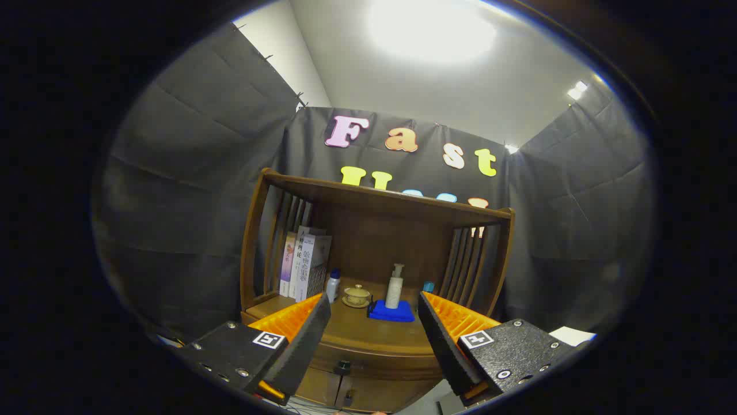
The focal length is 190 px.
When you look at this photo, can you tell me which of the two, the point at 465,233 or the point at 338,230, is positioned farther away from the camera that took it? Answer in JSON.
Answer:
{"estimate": "point at 338,230"}
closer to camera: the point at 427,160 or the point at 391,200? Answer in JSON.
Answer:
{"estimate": "point at 391,200"}
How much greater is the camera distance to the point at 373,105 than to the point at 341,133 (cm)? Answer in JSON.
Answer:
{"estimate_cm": 110.2}
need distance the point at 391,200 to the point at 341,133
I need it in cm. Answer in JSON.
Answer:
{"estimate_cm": 129.3}
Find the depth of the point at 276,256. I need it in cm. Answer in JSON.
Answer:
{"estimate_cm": 46.6}
